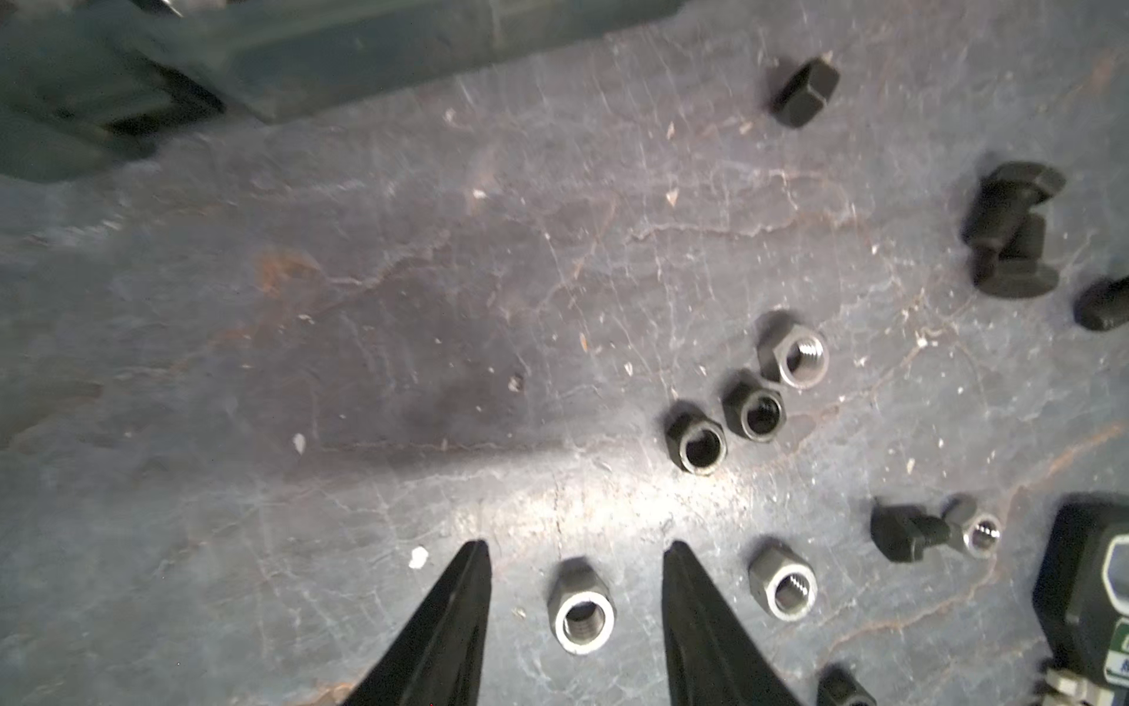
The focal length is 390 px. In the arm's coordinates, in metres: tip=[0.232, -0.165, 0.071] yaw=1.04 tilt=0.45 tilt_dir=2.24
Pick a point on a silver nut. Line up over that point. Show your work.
Silver nut: pixel (782, 577)
Spot straight below the gripper: (540, 470)
Error right in the image ≈ 0.098 m
Error up in the image ≈ -0.045 m
Image right, in the arm's axes = (cos(yaw), sin(yaw)) = (cos(1.04), sin(1.04)) = (0.506, 0.862)
Image up, in the arm's axes = (-sin(yaw), cos(yaw)) = (-0.862, 0.506)
Move = error right × image right + error up × image up = 0.098 × (0.506, 0.862) + (-0.045) × (-0.862, 0.506) = (0.088, 0.062) m
Goal = tip + move = (0.232, -0.165) + (0.088, 0.062) = (0.320, -0.103) m
Length of the move = √(0.088² + 0.062²) = 0.108 m
Lined up to begin with (within 0.02 m)? 0.108 ≥ 0.02, so no
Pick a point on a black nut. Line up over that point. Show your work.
Black nut: pixel (797, 104)
Spot straight below the gripper: (540, 470)
Error right in the image ≈ 0.097 m
Error up in the image ≈ 0.132 m
Image right, in the arm's axes = (cos(yaw), sin(yaw)) = (cos(1.04), sin(1.04)) = (0.506, 0.862)
Image up, in the arm's axes = (-sin(yaw), cos(yaw)) = (-0.862, 0.506)
Move = error right × image right + error up × image up = 0.097 × (0.506, 0.862) + 0.132 × (-0.862, 0.506) = (-0.065, 0.150) m
Goal = tip + move = (0.232, -0.165) + (-0.065, 0.150) = (0.167, -0.015) m
Length of the move = √((-0.065)² + 0.150²) = 0.163 m
Lined up to begin with (within 0.02 m)? 0.163 ≥ 0.02, so no
